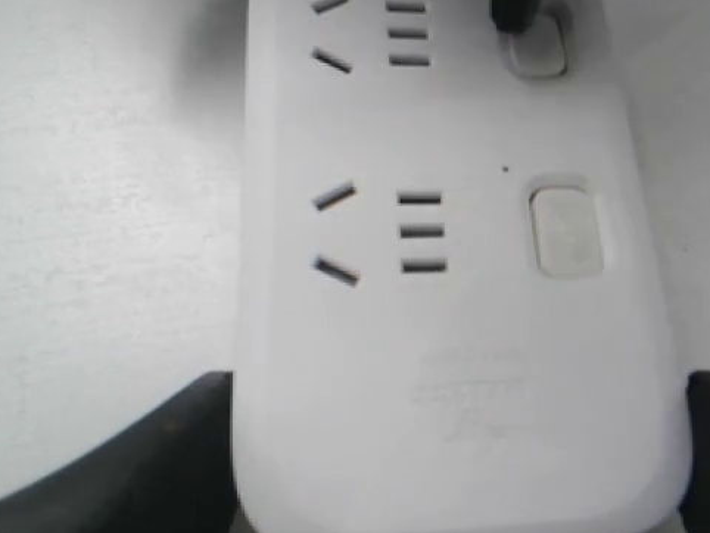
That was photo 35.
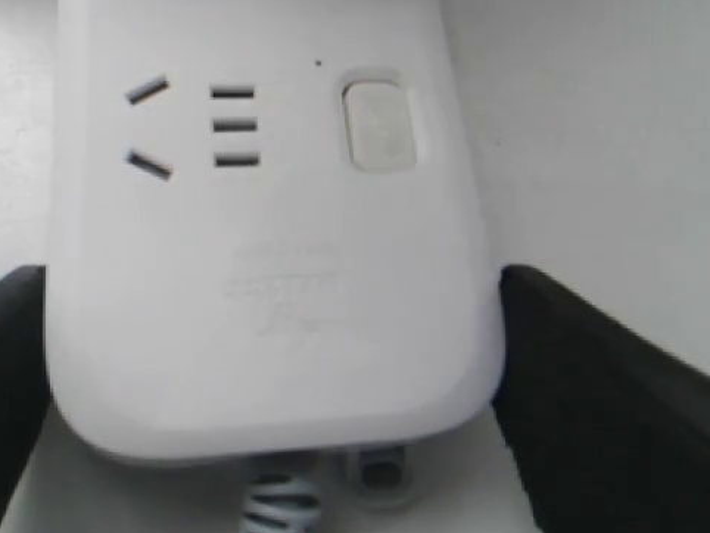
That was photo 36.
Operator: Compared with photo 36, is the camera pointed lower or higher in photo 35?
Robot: higher
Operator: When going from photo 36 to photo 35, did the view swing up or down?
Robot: up
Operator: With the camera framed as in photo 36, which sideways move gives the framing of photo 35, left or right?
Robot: left
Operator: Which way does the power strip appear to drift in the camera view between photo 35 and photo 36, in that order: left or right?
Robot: left
